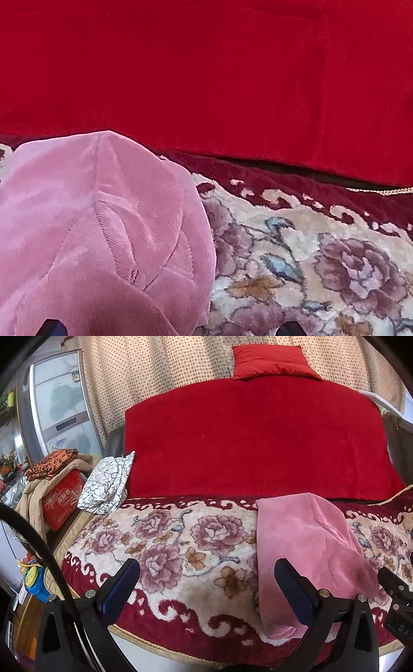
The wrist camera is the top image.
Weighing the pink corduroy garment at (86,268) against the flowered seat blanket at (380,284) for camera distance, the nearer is the pink corduroy garment.
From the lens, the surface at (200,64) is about 53.4 centimeters away.
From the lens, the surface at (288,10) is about 53.8 centimeters away.
